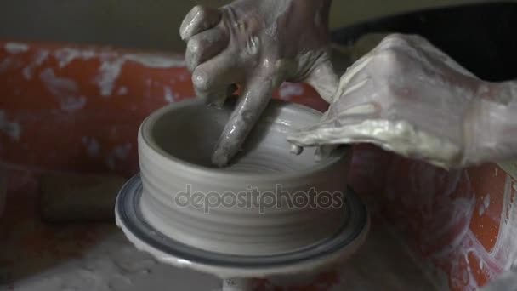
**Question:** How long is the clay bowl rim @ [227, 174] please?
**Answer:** 20.3 centimeters

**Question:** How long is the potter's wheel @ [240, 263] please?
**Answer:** 22.2 centimeters

